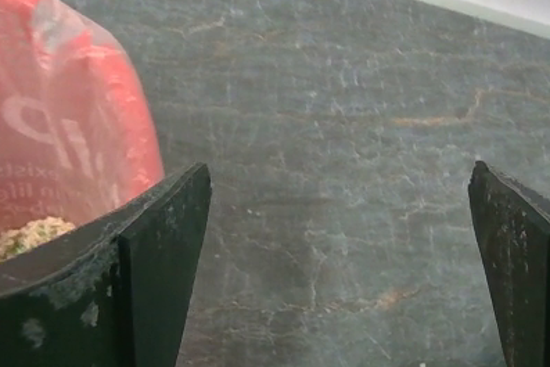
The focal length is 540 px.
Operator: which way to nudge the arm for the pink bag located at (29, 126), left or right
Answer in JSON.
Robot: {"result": "left"}
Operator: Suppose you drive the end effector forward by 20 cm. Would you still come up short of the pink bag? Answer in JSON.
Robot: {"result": false}
